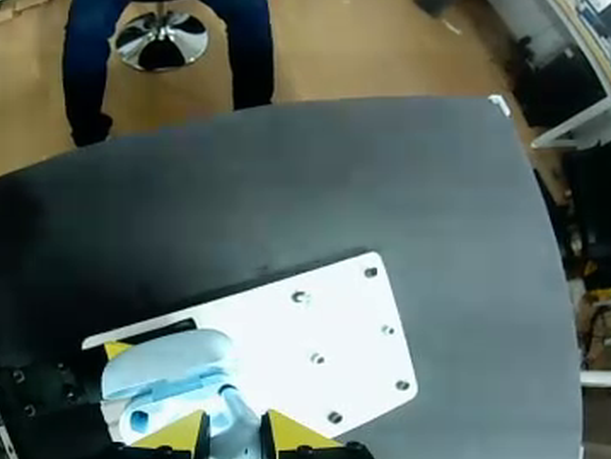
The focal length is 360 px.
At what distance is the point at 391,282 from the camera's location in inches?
14.72

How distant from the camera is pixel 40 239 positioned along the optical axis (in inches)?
10.75

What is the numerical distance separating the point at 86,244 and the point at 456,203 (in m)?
0.42

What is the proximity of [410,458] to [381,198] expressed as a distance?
0.29 metres

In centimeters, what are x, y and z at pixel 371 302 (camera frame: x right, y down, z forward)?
(6.6, 7.1, 35.2)

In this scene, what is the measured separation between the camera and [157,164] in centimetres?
33.0

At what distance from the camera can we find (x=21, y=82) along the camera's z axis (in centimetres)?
102.6

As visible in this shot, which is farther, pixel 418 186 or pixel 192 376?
pixel 418 186

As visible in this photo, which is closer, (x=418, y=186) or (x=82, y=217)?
(x=82, y=217)

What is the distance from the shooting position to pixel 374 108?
1.432 ft

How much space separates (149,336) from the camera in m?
0.26

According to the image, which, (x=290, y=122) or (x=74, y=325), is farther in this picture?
(x=290, y=122)

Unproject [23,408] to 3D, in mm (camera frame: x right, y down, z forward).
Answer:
(-107, 66, 94)

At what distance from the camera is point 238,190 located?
1.142 ft

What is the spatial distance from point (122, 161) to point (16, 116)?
1167mm

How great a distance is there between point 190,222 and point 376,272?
0.19 m

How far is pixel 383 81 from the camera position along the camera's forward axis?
1.50 metres
